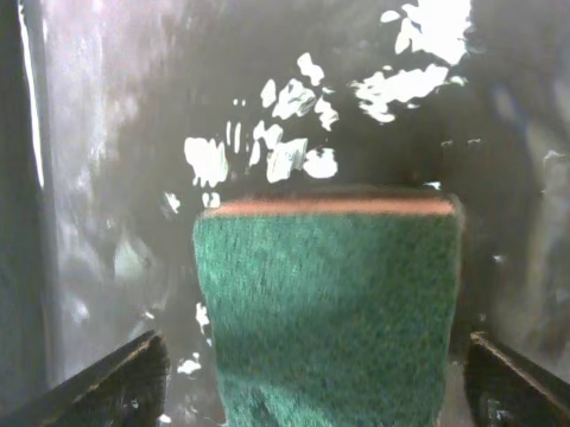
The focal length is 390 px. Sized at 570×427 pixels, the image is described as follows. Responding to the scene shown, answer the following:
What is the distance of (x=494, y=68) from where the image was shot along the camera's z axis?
0.089 meters

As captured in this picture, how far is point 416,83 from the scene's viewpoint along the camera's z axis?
94mm

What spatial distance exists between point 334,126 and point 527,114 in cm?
4.8

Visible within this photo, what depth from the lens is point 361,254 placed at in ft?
0.242

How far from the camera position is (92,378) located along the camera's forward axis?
0.071 m

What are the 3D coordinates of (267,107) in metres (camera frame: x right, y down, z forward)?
(-0.004, -0.028, 0.104)

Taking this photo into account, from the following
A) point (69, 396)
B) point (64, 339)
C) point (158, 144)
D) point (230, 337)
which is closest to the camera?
point (69, 396)

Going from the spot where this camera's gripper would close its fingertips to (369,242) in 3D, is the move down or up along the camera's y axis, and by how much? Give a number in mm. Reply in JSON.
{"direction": "up", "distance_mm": 29}

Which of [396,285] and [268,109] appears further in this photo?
[268,109]

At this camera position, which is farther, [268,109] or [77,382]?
[268,109]

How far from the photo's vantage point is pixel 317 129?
102mm

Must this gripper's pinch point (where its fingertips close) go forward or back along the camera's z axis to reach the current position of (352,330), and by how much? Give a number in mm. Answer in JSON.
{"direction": "back", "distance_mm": 17}

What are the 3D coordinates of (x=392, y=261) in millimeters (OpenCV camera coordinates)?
(21, 9, 72)

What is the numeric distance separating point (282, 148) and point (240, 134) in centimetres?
1.2

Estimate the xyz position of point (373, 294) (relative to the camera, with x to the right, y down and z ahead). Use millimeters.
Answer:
(18, 16, 75)

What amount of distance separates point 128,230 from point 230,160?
0.040 metres

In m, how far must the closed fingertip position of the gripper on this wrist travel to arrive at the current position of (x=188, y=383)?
0.053

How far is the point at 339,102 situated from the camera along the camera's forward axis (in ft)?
0.325

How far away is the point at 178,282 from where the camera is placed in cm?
12.0

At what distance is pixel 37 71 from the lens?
11.7 cm

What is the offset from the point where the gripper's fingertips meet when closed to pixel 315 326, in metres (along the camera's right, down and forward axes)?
(-0.001, -0.011, -0.015)

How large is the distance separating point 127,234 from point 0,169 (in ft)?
0.122

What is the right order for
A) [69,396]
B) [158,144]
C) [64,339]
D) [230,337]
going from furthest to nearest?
[64,339] → [158,144] → [230,337] → [69,396]

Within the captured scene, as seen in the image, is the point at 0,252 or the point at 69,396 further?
the point at 0,252

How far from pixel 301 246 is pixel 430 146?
0.045 meters

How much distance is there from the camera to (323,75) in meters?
0.099

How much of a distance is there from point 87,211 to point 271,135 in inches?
2.48
